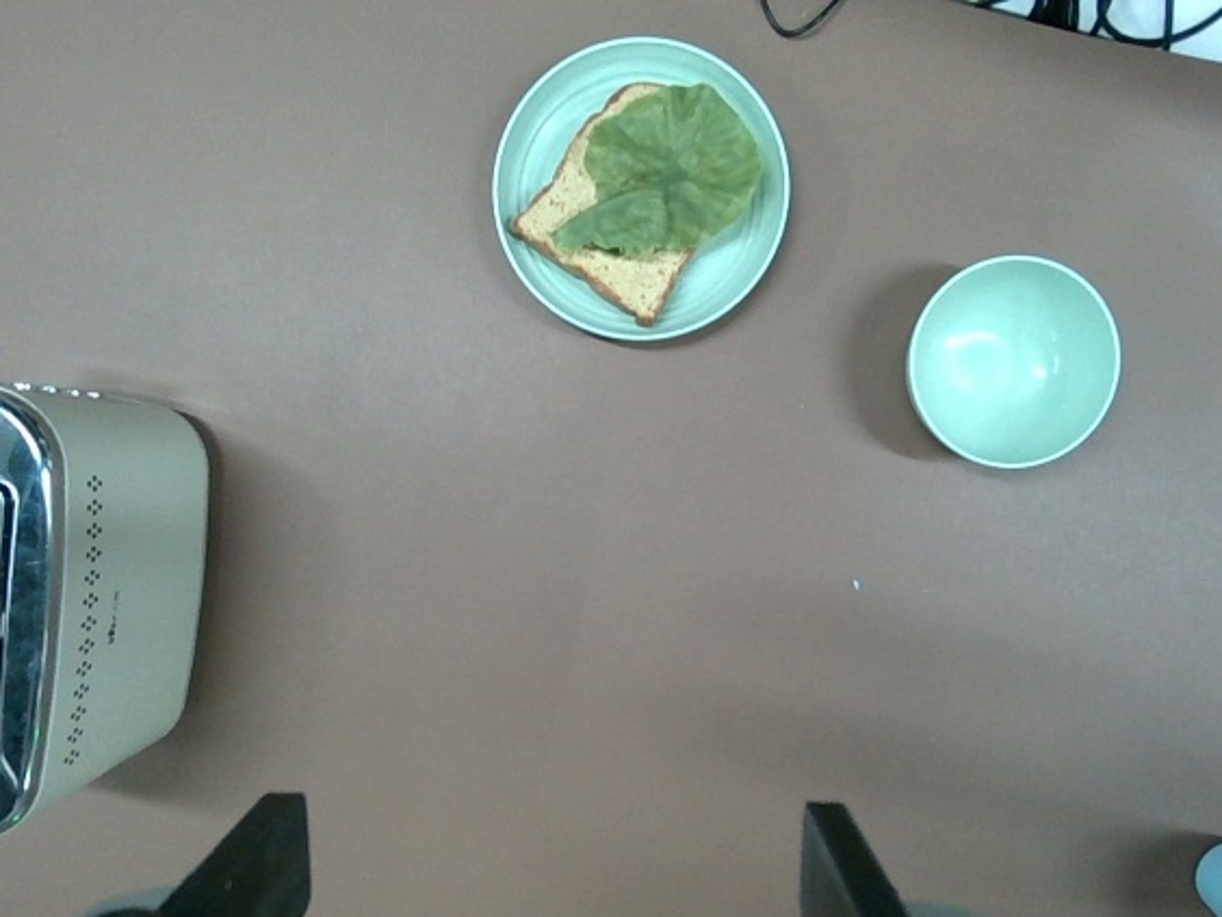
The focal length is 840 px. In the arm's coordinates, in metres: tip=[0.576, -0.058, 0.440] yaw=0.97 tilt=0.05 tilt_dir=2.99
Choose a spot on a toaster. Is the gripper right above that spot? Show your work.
Toaster: pixel (55, 497)
Going straight down, the gripper lands at: (609, 588)
Error right in the image ≈ -0.288 m
Error up in the image ≈ 0.073 m
Image right, in the arm's axes = (cos(yaw), sin(yaw)) = (cos(0.97), sin(0.97)) = (0.565, 0.825)
Image up, in the arm's axes = (-sin(yaw), cos(yaw)) = (-0.825, 0.565)
Move = error right * image right + error up * image up = -0.288 * (0.565, 0.825) + 0.073 * (-0.825, 0.565) = (-0.223, -0.196) m
Goal = tip + move = (0.576, -0.058) + (-0.223, -0.196) = (0.353, -0.254) m
Length of the move = sqrt((-0.223)^2 + (-0.196)^2) = 0.297 m
Lined up (within 0.02 m)? 0.297 >= 0.02, so no
